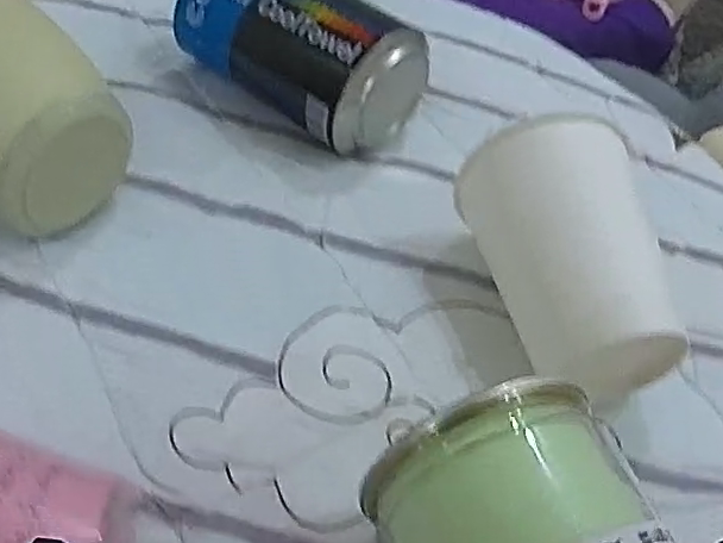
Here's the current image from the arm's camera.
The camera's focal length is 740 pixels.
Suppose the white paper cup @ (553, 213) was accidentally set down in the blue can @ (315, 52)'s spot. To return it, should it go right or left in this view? right
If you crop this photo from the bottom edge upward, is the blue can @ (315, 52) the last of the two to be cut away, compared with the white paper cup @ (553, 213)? yes
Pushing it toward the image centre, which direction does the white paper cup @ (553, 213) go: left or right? left
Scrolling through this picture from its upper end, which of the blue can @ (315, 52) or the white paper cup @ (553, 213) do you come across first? the blue can
